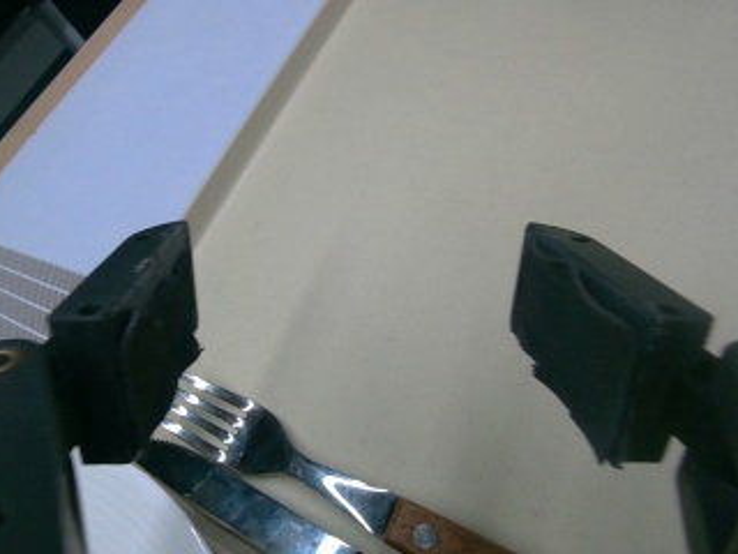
closer one (the surface at (478, 236), the surface at (107, 206)): The surface at (478, 236).
deeper of the surface at (503, 220) and the surface at (181, 178): The surface at (181, 178).
the surface at (584, 225) distance from viewpoint: 18.0 cm.
camera-to-surface at (270, 398) distance: 18.1 cm.
the surface at (377, 248) z distance from camera: 20.2 cm.
